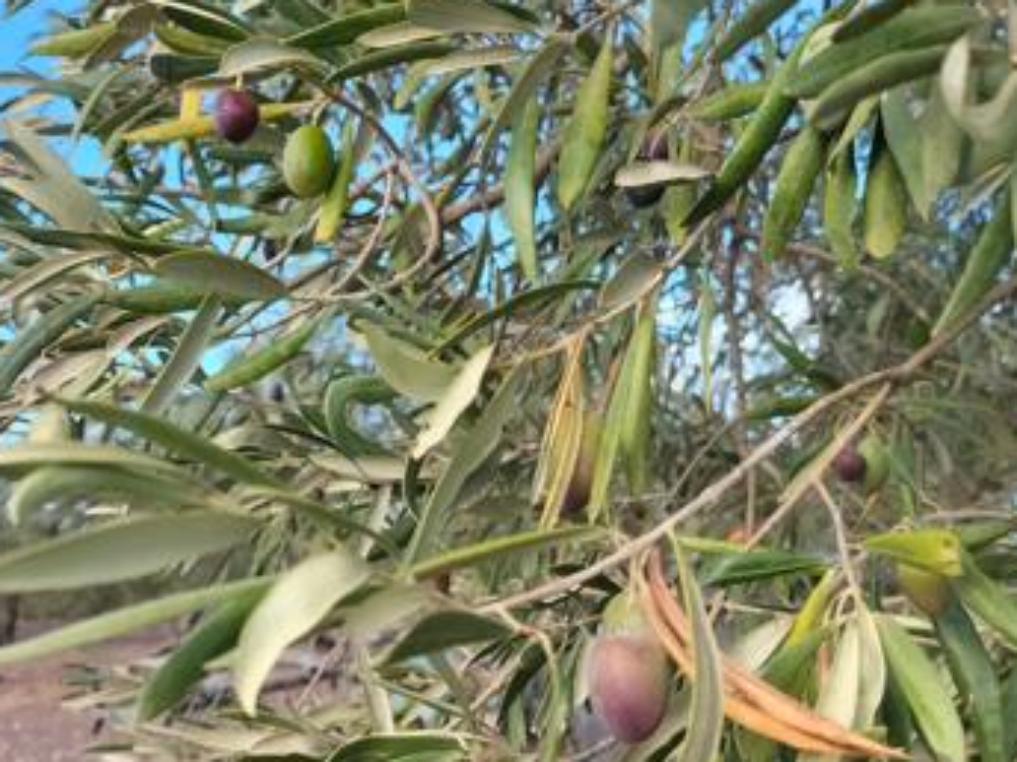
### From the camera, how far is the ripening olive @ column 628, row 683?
0.402 m

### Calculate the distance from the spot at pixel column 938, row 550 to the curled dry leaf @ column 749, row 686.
0.046 m

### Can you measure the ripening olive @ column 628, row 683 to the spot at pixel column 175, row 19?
0.241 m

